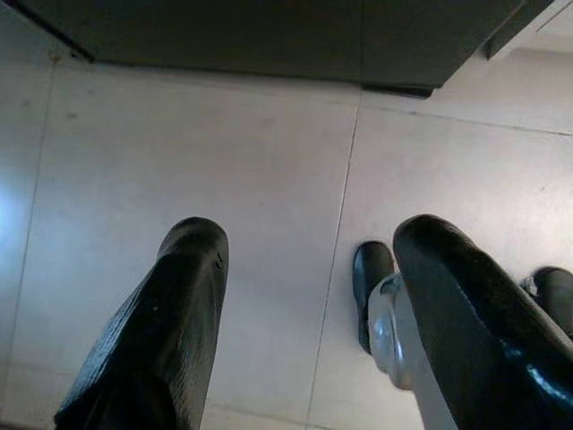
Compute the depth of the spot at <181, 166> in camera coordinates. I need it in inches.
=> 25.4 inches
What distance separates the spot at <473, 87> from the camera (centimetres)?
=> 59.8 centimetres
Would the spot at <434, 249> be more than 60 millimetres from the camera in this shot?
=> yes
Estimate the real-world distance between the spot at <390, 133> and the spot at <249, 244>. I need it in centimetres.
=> 30.7 centimetres
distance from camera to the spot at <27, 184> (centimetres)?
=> 67.5 centimetres
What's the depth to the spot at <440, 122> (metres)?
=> 0.602 metres
